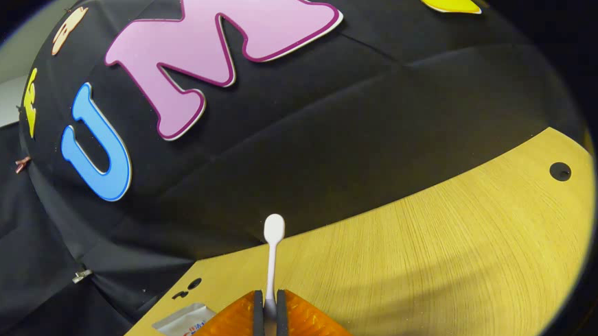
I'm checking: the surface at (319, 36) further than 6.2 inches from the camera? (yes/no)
Yes

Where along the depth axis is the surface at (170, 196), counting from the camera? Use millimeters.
It's roughly 414 millimeters from the lens.

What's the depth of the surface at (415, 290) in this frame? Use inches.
Depth: 7.2 inches.

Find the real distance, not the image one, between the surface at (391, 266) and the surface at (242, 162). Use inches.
Best guess: 11.3 inches.

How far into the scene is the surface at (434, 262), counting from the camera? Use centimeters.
About 20.4 centimeters.

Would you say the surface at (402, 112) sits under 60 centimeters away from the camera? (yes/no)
Yes

